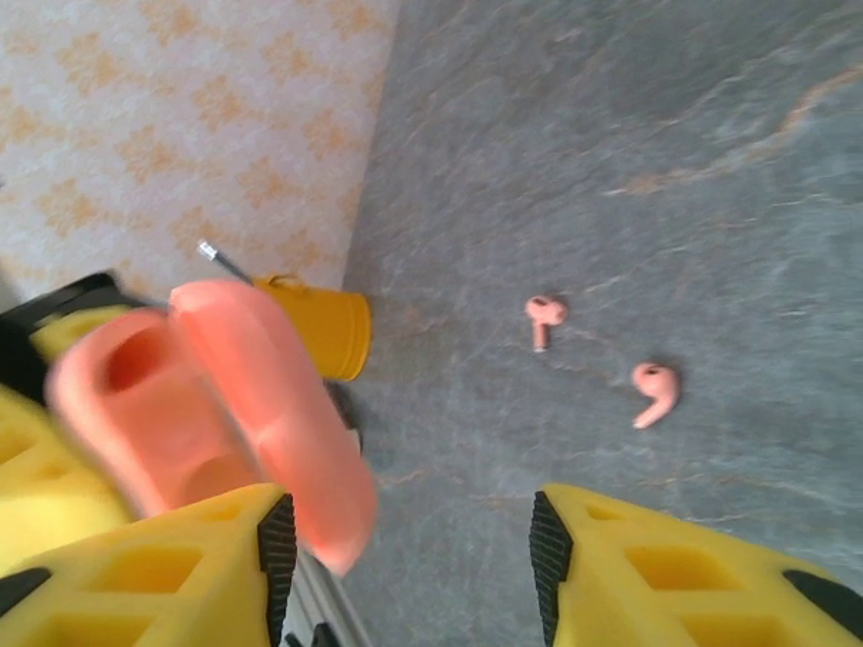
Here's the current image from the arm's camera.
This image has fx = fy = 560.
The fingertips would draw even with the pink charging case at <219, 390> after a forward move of 0.019 metres.
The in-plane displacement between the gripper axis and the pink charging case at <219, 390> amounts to 0.037 metres left and 0.011 metres up.
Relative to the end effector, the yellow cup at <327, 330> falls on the left.
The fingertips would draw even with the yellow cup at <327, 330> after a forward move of 0.394 metres.
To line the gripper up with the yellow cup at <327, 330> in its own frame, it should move 0.080 metres left and 0.185 metres down.
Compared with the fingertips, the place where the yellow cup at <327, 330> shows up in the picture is higher.
